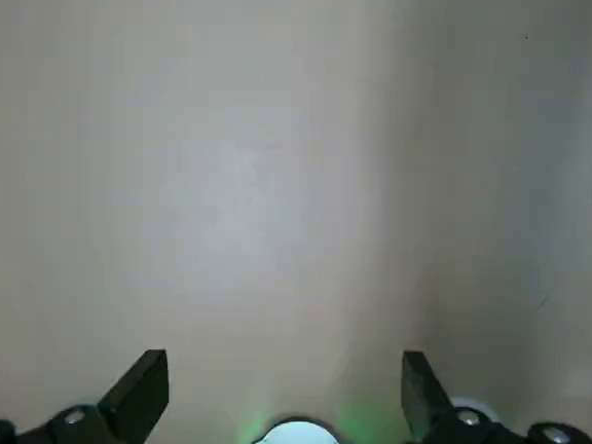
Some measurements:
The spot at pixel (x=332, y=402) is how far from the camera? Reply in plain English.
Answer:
It's about 0.693 meters away.
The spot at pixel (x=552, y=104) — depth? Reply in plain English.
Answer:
Depth: 0.538 meters.
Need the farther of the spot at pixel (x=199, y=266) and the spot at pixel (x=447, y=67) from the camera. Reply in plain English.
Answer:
That's the spot at pixel (x=199, y=266).
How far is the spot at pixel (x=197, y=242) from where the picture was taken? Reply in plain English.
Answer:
The depth is 0.627 meters.
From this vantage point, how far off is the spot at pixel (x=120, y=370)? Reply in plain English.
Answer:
Looks like 0.703 meters.
